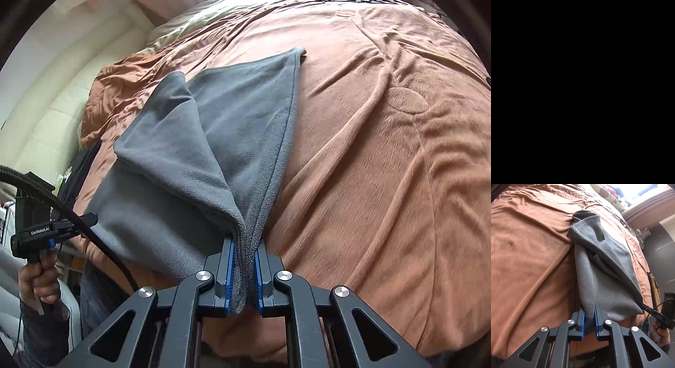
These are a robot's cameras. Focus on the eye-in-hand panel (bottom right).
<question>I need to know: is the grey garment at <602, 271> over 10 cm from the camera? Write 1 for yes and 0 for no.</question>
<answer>1</answer>
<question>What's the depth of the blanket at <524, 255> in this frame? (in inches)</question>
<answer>Roughly 4.9 in from the viewpoint.</answer>
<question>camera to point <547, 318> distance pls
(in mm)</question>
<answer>112 mm or so.</answer>
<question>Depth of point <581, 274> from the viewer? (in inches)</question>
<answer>4.5 in, roughly.</answer>
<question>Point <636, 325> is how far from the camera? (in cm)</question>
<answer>I'd say 23.4 cm.</answer>
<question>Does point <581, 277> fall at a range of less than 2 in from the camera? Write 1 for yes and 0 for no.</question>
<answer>0</answer>
